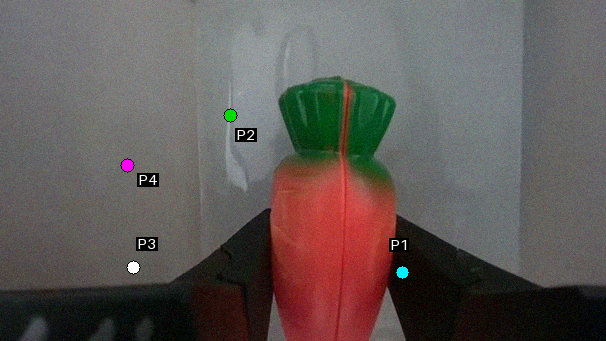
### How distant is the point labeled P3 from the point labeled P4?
approximately 4.3 cm

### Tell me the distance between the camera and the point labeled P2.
approximately 11.9 cm

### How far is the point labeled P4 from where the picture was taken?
approximately 12.5 cm

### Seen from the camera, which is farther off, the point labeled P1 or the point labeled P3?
the point labeled P3

